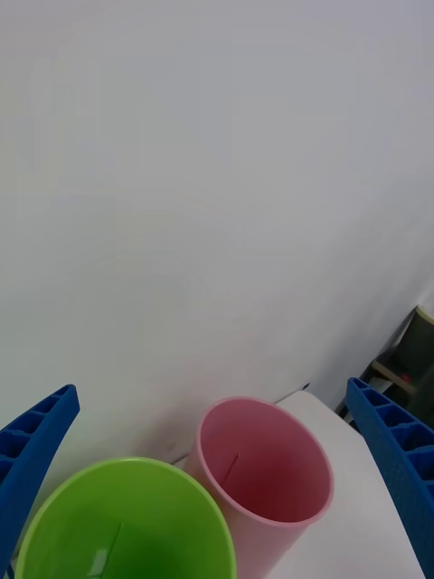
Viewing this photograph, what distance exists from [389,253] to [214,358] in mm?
526

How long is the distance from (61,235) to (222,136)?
0.544 feet

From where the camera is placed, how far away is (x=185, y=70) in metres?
0.264

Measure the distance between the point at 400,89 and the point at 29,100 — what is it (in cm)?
48.1

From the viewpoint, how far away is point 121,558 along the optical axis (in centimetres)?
39.3

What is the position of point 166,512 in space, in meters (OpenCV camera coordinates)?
(-0.051, 0.229, 0.366)

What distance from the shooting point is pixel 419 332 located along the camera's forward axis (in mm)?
1434

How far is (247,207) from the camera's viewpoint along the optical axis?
393 millimetres

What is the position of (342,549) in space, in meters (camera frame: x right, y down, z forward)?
(0.204, 0.416, 0.568)

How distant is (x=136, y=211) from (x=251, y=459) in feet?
1.311

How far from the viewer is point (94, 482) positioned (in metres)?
0.331

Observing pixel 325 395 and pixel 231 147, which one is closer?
pixel 231 147

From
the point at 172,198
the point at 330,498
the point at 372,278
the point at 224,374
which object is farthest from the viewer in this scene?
the point at 372,278

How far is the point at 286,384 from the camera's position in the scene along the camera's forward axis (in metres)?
0.817

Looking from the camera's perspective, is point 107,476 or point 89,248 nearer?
point 89,248

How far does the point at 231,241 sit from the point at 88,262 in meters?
0.169

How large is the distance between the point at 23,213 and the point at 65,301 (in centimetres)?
8.4

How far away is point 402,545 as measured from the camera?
1.995ft

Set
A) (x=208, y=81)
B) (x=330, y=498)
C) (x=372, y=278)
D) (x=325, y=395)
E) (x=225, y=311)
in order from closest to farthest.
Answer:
(x=208, y=81) → (x=330, y=498) → (x=225, y=311) → (x=372, y=278) → (x=325, y=395)

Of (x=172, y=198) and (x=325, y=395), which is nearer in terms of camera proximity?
(x=172, y=198)

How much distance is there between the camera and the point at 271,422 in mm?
486

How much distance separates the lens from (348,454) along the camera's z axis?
0.764m

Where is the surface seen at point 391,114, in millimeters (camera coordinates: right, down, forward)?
(247, -249, 496)
